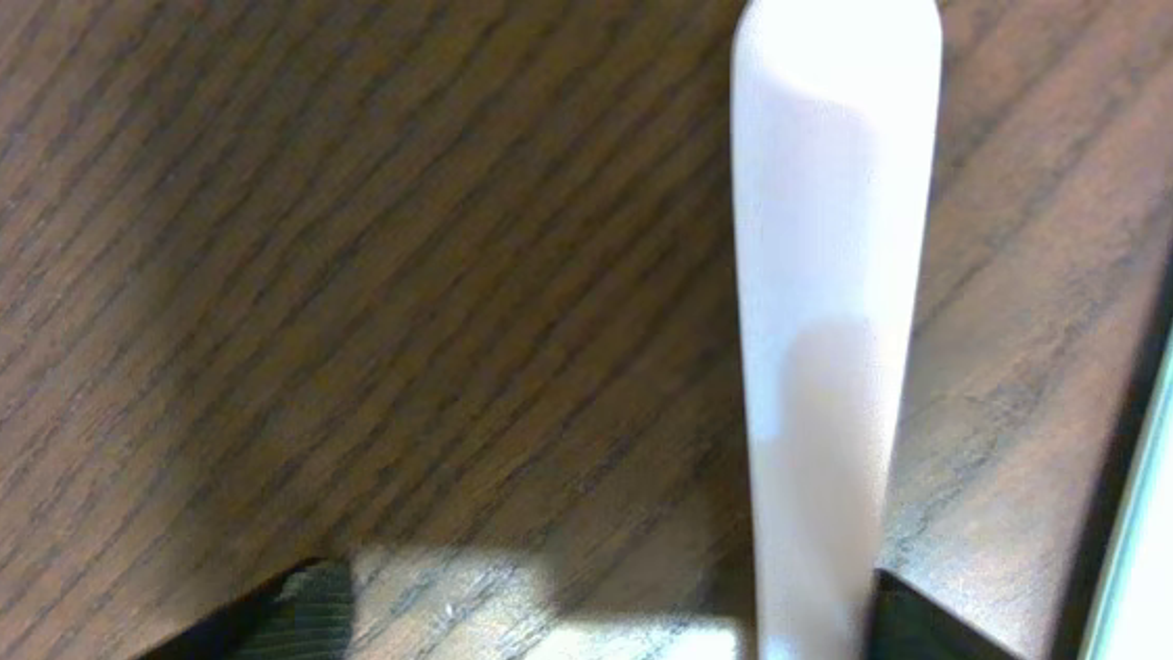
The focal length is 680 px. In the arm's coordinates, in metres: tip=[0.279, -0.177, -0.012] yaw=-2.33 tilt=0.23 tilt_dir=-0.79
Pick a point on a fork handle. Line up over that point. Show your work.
Fork handle: pixel (826, 314)
Spot straight below the gripper: (588, 613)
Offset right in the picture ≈ 0.029 m
Offset up in the picture ≈ 0.044 m
Picture right, in the arm's axes = (cos(yaw), sin(yaw)) = (cos(-2.33), sin(-2.33)) = (-0.688, -0.725)
Picture up, in the arm's axes = (-sin(yaw), cos(yaw)) = (0.725, -0.688)
Move = offset right * picture right + offset up * picture up = 0.029 * (-0.688, -0.725) + 0.044 * (0.725, -0.688) = (0.012, -0.051) m
Goal = tip + move = (0.279, -0.177) + (0.012, -0.051) = (0.291, -0.228) m
Length of the move = sqrt(0.012^2 + (-0.051)^2) = 0.052 m
Lined up before the move (within 0.02 m)? 0.052 >= 0.02, so no
